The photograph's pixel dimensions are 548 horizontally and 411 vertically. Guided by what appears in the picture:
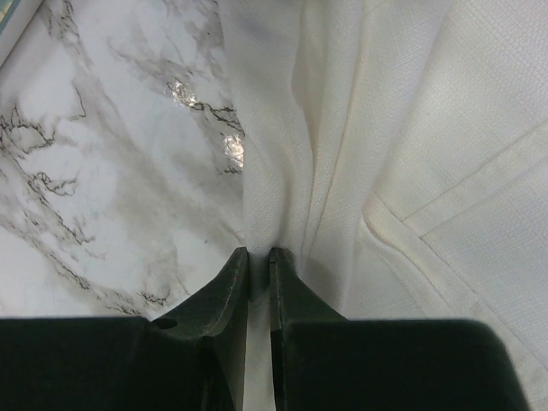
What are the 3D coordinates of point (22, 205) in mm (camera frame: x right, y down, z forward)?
(-146, 0, 204)

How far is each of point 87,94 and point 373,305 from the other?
165 millimetres

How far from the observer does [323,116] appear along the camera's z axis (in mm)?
128

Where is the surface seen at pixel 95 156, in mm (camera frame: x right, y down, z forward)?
(-91, -25, 179)

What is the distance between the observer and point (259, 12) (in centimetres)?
12.9

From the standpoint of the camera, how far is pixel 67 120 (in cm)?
18.0

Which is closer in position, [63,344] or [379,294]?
[63,344]

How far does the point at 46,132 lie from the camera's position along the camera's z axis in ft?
0.609

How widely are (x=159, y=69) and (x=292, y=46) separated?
0.065 meters

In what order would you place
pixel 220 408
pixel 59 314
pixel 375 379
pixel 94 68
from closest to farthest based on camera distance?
pixel 375 379 → pixel 220 408 → pixel 94 68 → pixel 59 314

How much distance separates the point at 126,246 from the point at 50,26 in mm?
113

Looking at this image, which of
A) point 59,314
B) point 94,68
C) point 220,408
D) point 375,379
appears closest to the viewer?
point 375,379

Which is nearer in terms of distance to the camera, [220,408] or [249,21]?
[220,408]

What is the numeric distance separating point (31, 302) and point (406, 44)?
0.250m

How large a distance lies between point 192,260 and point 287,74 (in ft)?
0.319

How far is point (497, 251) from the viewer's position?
0.128 meters

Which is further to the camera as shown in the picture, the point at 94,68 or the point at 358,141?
the point at 94,68

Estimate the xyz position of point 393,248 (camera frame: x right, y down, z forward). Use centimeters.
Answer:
(4.7, 1.7, 13.8)

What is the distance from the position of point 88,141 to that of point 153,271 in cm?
7.3

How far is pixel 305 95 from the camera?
0.425ft

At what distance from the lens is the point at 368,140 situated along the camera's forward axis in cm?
12.6

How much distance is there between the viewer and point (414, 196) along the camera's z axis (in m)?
0.133

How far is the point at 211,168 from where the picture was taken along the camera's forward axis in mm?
159
